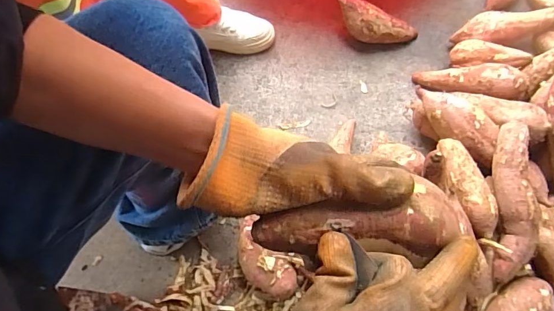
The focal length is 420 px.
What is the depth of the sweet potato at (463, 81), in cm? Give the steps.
Opposite edges: (413, 73), (529, 87)
Real span ≈ 22.8 cm
Apparent span = sqrt((529 - 413)^2 + (87 - 73)^2) = 117 px
Depth = focal length * real span / apparent span = 420 * 22.8 / 117 = 81.8 cm
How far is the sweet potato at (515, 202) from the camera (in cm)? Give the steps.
Opposite edges: (513, 120), (514, 278)
Real span ≈ 24.4 cm
Apparent span = sqrt((514 - 513)^2 + (278 - 120)^2) = 158 px
Depth = focal length * real span / apparent span = 420 * 24.4 / 158 = 64.9 cm
